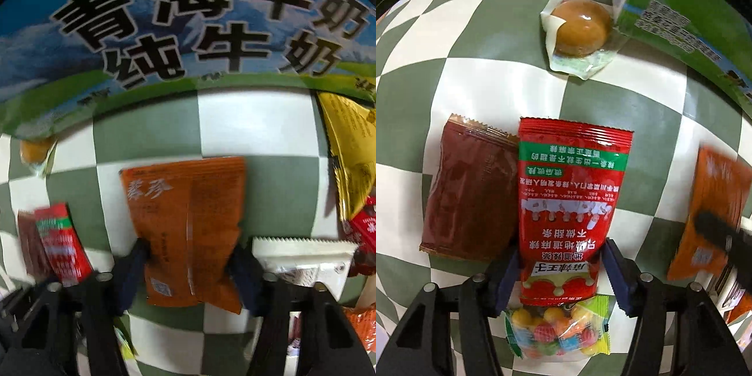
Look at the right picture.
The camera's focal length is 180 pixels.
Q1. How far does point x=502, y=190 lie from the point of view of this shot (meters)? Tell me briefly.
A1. Point x=502, y=190 appears at a camera distance of 0.102 m.

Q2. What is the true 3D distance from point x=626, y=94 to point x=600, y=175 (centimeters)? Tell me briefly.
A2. Taking depth into account, point x=626, y=94 and point x=600, y=175 are 6.4 cm apart.

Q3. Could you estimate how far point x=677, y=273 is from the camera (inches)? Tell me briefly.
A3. The estimated depth of point x=677, y=273 from the camera is 5.0 in.

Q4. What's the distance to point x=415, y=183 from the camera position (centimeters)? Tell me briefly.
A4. The camera is separated from point x=415, y=183 by 10.0 cm.

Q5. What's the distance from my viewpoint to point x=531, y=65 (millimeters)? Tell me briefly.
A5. Relative to the camera, point x=531, y=65 sits at a depth of 93 mm.

